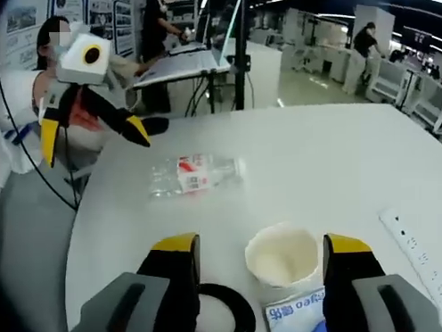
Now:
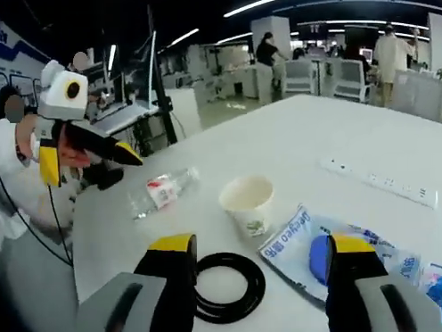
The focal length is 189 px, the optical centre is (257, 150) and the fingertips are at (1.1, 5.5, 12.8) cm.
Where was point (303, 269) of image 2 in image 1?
out of view
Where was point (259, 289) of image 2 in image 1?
out of view
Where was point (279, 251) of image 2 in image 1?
[285, 315]
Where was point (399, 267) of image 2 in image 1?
out of view
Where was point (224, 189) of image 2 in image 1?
[260, 229]
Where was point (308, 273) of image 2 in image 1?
out of view
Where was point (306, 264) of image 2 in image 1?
out of view
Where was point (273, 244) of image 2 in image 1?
[283, 307]
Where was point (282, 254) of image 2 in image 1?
[287, 318]
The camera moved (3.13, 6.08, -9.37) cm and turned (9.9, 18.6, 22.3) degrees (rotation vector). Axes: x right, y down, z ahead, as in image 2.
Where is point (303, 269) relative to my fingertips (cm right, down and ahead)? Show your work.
In image 1: out of view, so can't triangulate
Depth ≈ 20.1 cm
Right of the camera ≈ 5.9 cm
Down from the camera ≈ 15.0 cm
Offset = (right, down, depth) - fingertips = (5.9, 15.0, 20.1) - (1.1, 5.5, 12.8) = (4.8, 9.5, 7.3) cm
Between the fingers? no
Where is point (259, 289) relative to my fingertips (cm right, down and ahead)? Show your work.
In image 1: out of view, so can't triangulate
Depth ≈ 18.1 cm
Right of the camera ≈ 0.3 cm
Down from the camera ≈ 16.6 cm
Offset = (right, down, depth) - fingertips = (0.3, 16.6, 18.1) - (1.1, 5.5, 12.8) = (-0.8, 11.1, 5.3) cm
Between the fingers? no
